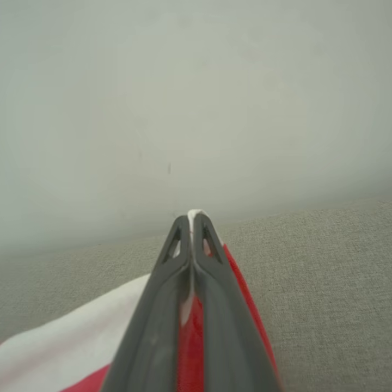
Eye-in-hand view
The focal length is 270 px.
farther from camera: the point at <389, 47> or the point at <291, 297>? point at <389, 47>
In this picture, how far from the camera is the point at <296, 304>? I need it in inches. 7.9
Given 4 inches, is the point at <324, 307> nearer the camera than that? No
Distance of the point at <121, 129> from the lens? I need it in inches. 14.4
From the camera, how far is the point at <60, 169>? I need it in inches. 16.4
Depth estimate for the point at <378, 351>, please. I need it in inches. 6.3
